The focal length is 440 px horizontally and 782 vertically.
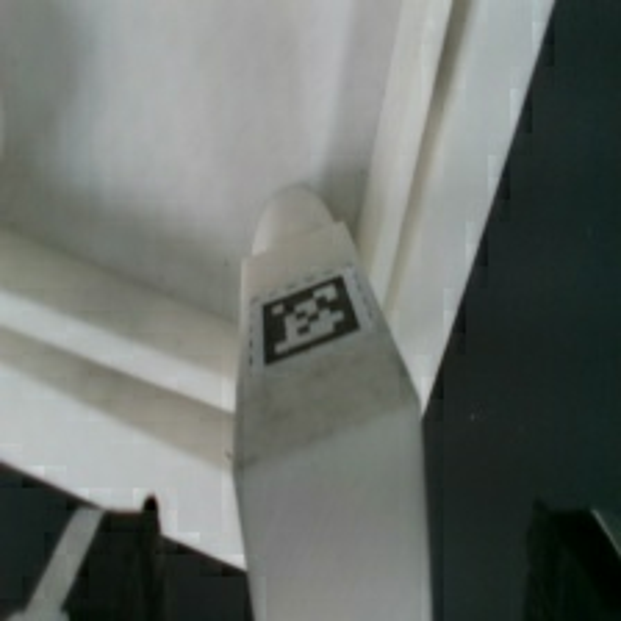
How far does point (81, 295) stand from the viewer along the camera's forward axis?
0.141 metres

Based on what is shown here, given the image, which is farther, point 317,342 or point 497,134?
point 497,134

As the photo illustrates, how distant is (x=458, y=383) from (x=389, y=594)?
0.377ft

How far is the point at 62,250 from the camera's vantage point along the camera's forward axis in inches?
5.88

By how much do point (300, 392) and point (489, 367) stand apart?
0.413ft

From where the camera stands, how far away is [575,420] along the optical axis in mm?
191

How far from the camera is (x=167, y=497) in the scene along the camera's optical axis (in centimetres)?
14.6

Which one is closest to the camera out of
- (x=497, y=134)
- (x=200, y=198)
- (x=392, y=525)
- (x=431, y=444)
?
(x=392, y=525)

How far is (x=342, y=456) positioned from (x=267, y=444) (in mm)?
12

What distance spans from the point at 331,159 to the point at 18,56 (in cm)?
10.0

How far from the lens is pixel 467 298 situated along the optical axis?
17.2 centimetres

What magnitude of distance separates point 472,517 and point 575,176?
3.57 inches

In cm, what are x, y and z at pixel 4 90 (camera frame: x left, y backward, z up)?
(9.8, -13.7, 3.8)

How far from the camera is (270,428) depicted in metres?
0.073

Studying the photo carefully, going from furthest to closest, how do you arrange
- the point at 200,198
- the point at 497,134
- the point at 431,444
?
1. the point at 431,444
2. the point at 200,198
3. the point at 497,134

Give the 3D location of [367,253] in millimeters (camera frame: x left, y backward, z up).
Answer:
(-17, -145, 10)

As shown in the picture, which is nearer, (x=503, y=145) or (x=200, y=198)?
(x=503, y=145)

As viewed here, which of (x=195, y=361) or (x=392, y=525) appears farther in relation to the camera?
(x=195, y=361)

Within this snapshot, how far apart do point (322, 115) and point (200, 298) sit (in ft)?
0.187

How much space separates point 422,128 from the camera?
0.421 ft

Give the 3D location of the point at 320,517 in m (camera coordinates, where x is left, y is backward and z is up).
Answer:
(-0.001, -0.071, -0.019)

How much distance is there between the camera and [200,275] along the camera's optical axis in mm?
157

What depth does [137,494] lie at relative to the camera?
0.144 metres
